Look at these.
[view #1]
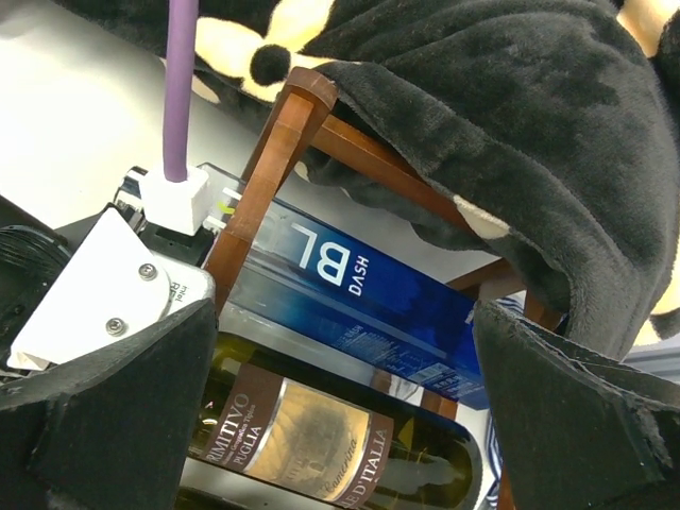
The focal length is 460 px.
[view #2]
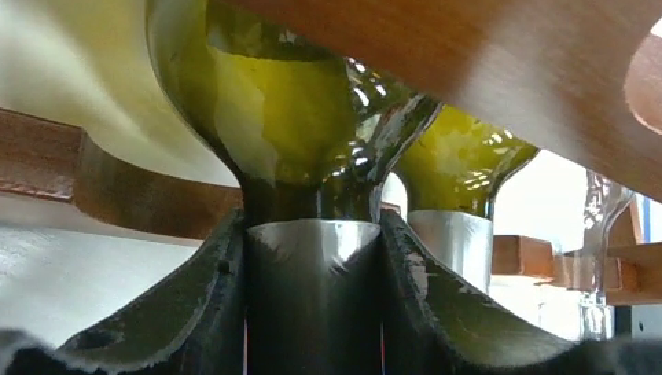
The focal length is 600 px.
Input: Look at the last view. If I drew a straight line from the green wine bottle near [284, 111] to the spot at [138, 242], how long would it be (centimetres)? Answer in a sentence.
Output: The distance separating the green wine bottle near [284, 111] and the spot at [138, 242] is roughly 7.3cm.
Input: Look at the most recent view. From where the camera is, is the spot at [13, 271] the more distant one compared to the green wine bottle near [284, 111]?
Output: Yes
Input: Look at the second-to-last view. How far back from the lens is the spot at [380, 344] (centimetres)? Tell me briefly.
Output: The spot at [380, 344] is at a depth of 32.0cm.
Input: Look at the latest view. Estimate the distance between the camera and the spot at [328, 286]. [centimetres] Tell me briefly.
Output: The camera is separated from the spot at [328, 286] by 11.1cm.
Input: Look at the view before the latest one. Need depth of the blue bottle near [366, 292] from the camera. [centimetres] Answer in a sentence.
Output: The distance between the lens and the blue bottle near [366, 292] is 30.6cm.
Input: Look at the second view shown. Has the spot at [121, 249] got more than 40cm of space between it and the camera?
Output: No
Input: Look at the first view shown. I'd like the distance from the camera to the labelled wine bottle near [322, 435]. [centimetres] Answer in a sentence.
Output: Seen from the camera, the labelled wine bottle near [322, 435] lies at a depth of 26.7cm.
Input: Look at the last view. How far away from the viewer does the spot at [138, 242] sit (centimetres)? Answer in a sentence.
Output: The picture puts the spot at [138, 242] at a depth of 16.0cm.
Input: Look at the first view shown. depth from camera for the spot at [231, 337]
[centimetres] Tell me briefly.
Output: The spot at [231, 337] sits 28.3cm from the camera.
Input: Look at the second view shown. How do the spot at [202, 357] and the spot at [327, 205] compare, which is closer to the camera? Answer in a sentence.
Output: Of the spot at [202, 357] and the spot at [327, 205], the one in front from the camera's view is the spot at [202, 357].
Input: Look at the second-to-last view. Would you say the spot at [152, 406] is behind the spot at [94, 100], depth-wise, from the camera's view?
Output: No
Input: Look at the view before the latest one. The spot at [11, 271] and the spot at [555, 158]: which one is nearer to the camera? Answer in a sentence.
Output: Between the spot at [11, 271] and the spot at [555, 158], the lens is nearest to the spot at [11, 271].
